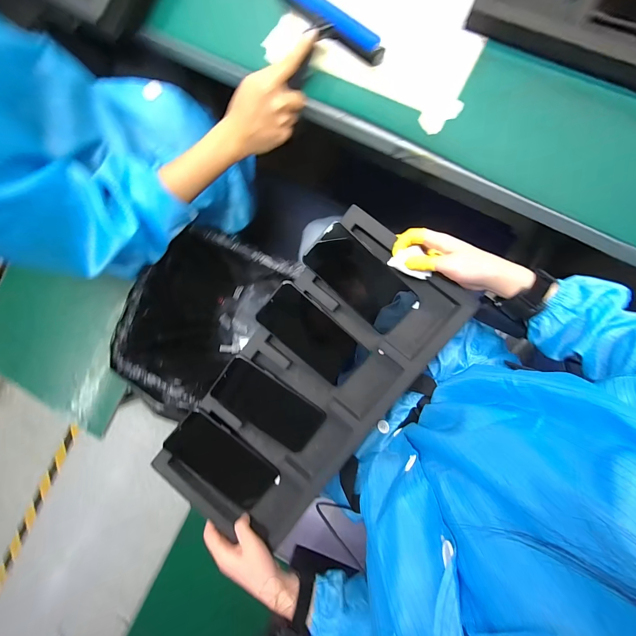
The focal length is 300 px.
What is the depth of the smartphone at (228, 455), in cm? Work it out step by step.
Edges: (178, 426), (264, 493)
Real span parallel to the image plane ≈ 16.6 cm
Apparent span = √((264 - 178)² + (493 - 426)²) = 109 px
Distance from the camera = focal length × real span / apparent span = 300 × 16.6 / 109 = 45.7 cm
